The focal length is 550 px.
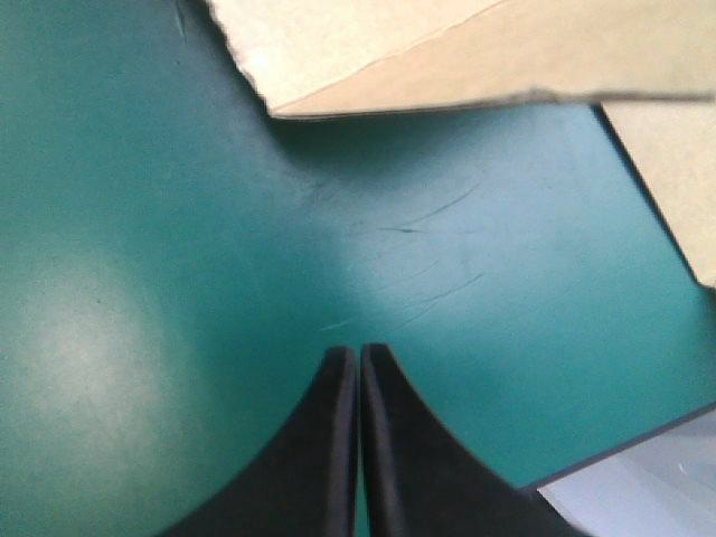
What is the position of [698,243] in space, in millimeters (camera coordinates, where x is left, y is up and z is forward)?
(-106, -1, 172)

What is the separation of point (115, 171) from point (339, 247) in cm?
6.7

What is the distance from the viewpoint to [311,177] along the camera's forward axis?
0.163m

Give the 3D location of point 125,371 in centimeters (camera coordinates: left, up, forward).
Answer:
(6.5, -3.8, 16.0)

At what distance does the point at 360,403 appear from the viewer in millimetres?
100

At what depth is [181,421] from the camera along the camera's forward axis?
0.532 ft

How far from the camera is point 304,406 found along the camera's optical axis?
0.295 feet

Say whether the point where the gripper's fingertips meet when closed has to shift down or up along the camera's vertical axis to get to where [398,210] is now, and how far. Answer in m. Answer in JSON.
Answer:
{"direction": "up", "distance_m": 0.041}

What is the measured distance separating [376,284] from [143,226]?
0.070 metres

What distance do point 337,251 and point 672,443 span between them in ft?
0.396

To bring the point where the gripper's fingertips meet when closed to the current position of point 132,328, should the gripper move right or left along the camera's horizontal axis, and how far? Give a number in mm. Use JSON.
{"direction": "left", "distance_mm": 65}

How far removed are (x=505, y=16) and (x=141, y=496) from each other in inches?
6.90

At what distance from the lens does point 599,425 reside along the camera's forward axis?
0.566ft

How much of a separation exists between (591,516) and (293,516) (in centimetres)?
14.8

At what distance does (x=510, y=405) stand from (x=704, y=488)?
2.69 inches

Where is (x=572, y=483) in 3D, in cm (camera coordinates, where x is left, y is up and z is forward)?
(-6.7, -7.5, 17.2)

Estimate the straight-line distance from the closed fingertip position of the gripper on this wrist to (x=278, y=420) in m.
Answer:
0.055

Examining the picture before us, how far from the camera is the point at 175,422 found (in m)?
0.162

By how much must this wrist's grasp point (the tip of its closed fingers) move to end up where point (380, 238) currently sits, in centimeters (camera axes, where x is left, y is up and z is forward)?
(-0.7, 3.2, 4.5)

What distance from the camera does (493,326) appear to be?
0.169m

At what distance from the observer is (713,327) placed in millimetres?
174

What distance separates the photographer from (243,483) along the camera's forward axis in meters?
0.070
